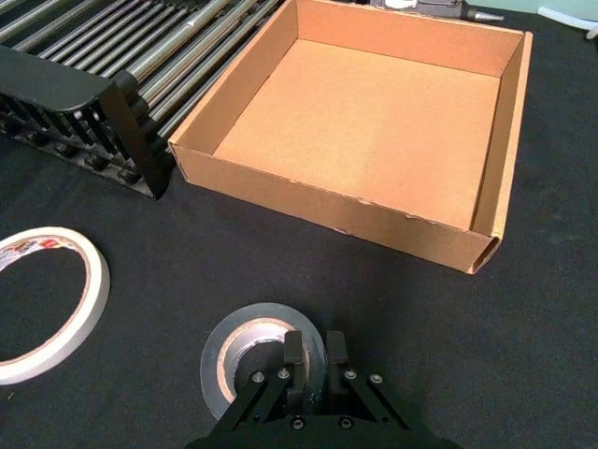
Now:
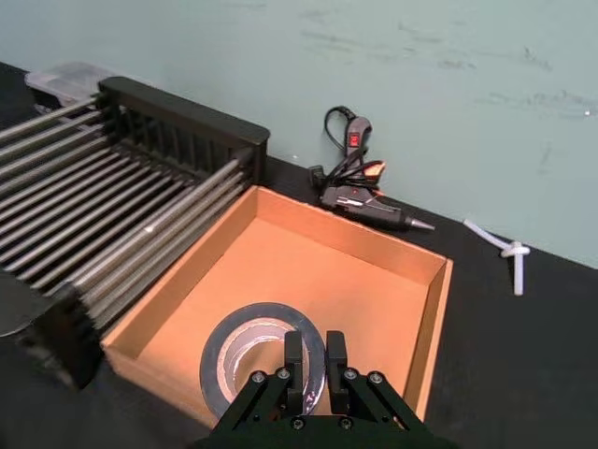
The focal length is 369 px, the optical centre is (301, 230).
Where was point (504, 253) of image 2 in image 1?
[590, 35]
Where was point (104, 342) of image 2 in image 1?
[171, 140]
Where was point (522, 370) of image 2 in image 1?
out of view
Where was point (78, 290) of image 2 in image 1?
[134, 78]
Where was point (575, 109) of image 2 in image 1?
out of view
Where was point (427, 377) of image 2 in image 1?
[511, 137]
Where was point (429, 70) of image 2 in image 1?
out of view
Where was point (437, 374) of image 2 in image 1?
[516, 154]
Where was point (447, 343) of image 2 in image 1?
[525, 127]
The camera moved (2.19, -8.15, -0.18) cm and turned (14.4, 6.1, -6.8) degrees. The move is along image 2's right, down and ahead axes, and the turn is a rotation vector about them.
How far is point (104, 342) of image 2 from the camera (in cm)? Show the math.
In image 1: (171, 140)
Lens distortion: small
Without the rotation = (171, 140) rotated by (-14.4, -6.1, 6.8) degrees = (137, 215)
Parallax in y = 215 - 342 = -127 px
Pixels from centre = 215 - 230 = -15 px
Depth = (focal length * move down - pixels from centre * move ahead) / parallax = (369 * (-8.15) - (-15) * (-0.18)) / (-127) = (-3007.35 - 2.7) / (-127) = -3010.05 / (-127) = 23.7 cm
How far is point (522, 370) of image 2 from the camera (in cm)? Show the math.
In image 1: out of view, so can't triangulate
Depth: about 29.6 cm
